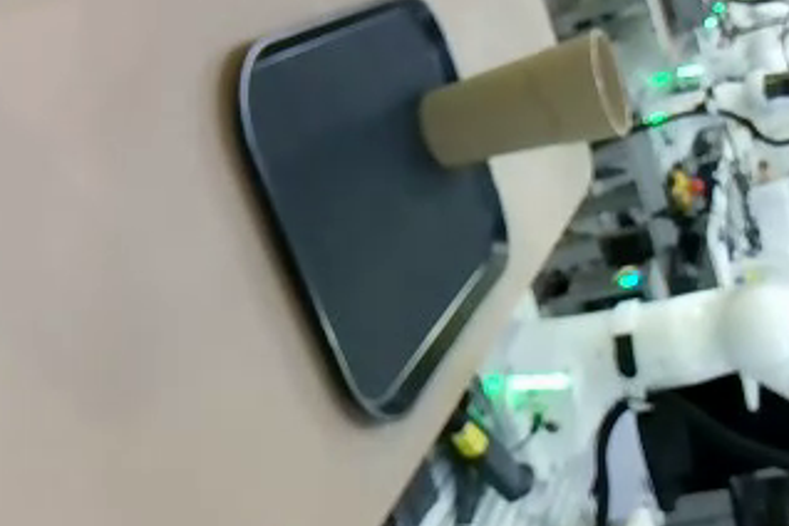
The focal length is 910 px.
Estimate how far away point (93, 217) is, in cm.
40.0
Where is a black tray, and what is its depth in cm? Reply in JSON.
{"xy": [393, 236], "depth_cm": 66.7}
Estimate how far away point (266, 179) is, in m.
0.514
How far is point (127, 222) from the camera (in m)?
0.422
